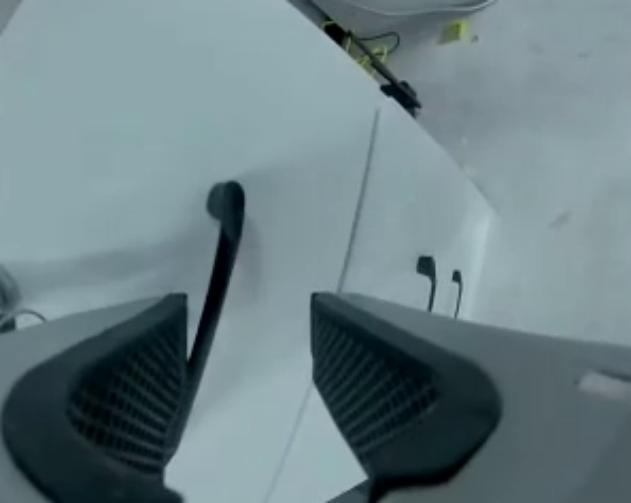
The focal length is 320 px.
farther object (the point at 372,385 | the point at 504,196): The point at 504,196
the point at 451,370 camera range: 64mm
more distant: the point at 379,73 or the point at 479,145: The point at 379,73
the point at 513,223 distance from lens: 540mm
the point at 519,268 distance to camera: 525mm
